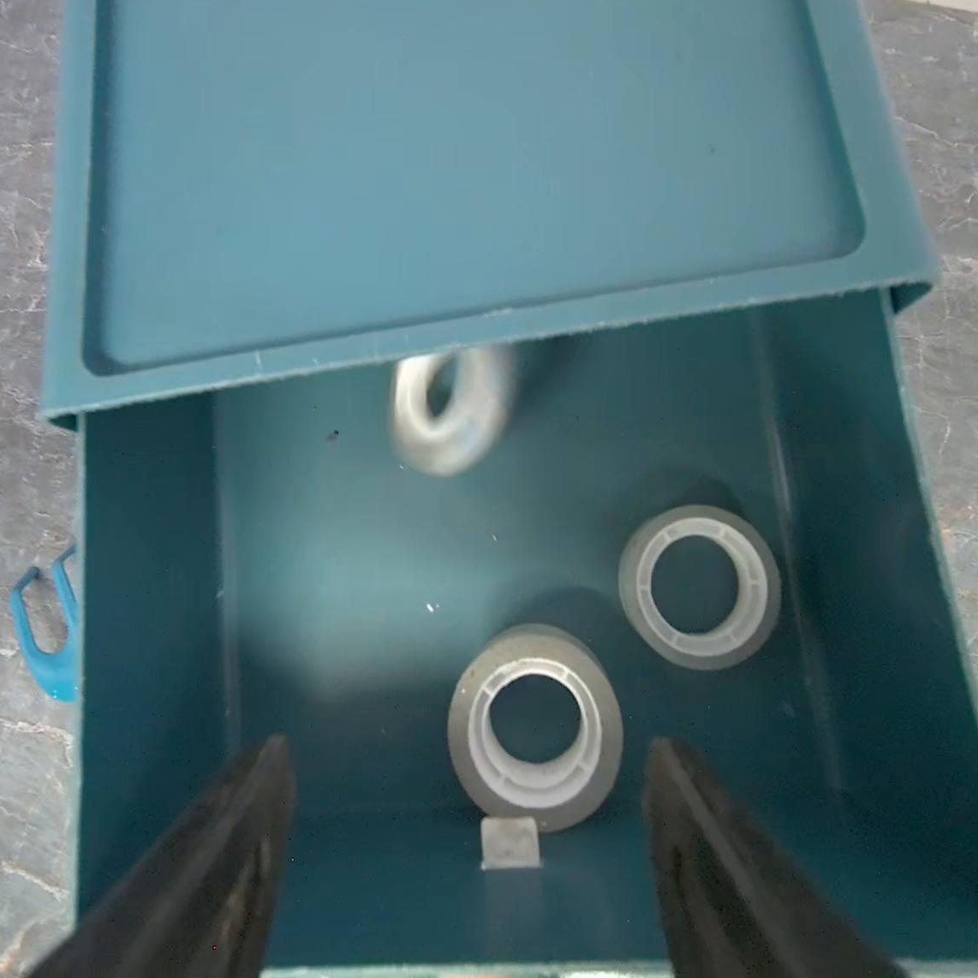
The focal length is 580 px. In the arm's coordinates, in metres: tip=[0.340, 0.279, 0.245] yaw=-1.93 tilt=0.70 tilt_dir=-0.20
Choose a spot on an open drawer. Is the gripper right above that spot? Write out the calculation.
Open drawer: at (150, 617)
Spot straight below the gripper: (492, 705)
Offset right in the image ≈ -0.085 m
Offset up in the image ≈ 0.021 m
Image right, in the arm's axes = (cos(yaw), sin(yaw)) = (cos(-1.93), sin(-1.93)) = (-0.352, -0.936)
Image up, in the arm's axes = (-sin(yaw), cos(yaw)) = (0.936, -0.352)
Move = offset right * image right + offset up * image up = -0.085 * (-0.352, -0.936) + 0.021 * (0.936, -0.352) = (0.050, 0.072) m
Goal = tip + move = (0.340, 0.279) + (0.050, 0.072) = (0.390, 0.351) m
Distance to move = sqrt(0.050^2 + 0.072^2) = 0.088 m
Lined up (within 0.02 m)? 0.088 >= 0.02, so no
